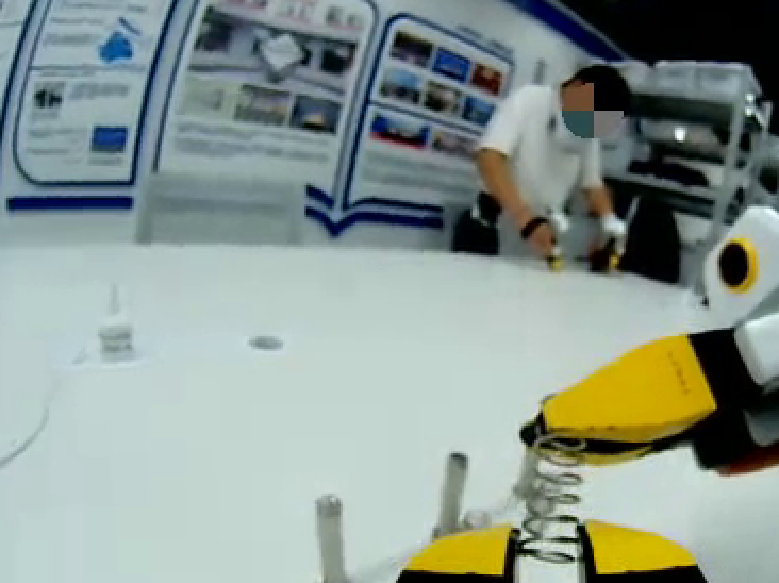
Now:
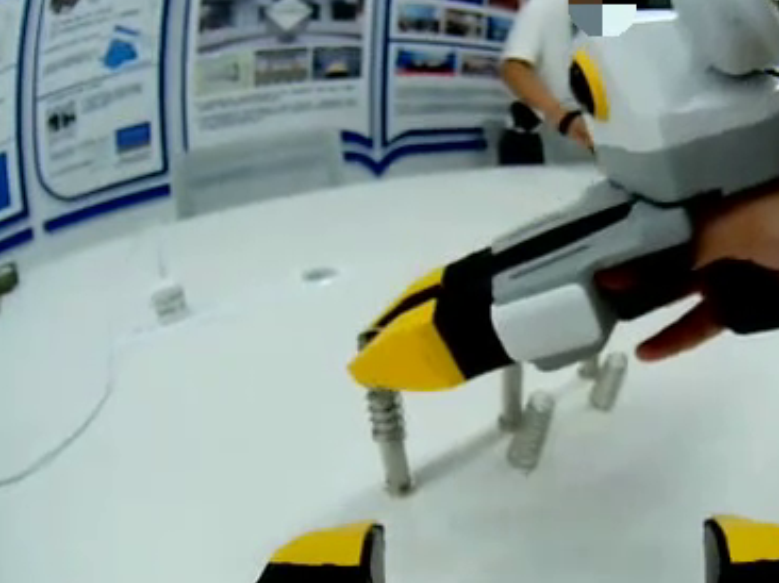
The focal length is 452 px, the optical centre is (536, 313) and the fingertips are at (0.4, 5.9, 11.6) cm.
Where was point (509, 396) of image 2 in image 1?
[447, 509]
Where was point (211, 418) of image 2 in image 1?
[149, 478]
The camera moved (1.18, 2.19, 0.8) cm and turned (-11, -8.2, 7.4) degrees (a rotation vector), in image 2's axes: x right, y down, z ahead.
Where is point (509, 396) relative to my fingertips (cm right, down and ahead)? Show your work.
Same point in image 1: (447, 509)
Lens distortion: too large to triangulate
Estimated depth: about 24.2 cm
Right of the camera = (x - centre x) * depth / focal length = (509 - 536) * 24.2 / 452 = -1.4 cm
Down from the camera = (y - centre y) * depth / focal length = (396 - 313) * 24.2 / 452 = 4.4 cm
From the fingertips = (right, down, depth) - fingertips = (-1.4, 4.4, 24.2) - (0.4, 5.9, 11.6) = (-1.8, -1.5, 12.6) cm
Between the fingers? no
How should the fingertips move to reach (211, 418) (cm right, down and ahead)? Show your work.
Same point in image 1: (149, 478)
Lens distortion: too large to triangulate
Estimated depth: about 22.9 cm
Right of the camera: about -20.8 cm
Down from the camera: about 6.7 cm
From the fingertips = (right, down, depth) - fingertips = (-20.8, 6.7, 22.9) - (0.4, 5.9, 11.6) = (-21.2, 0.8, 11.3) cm
Between the fingers? no
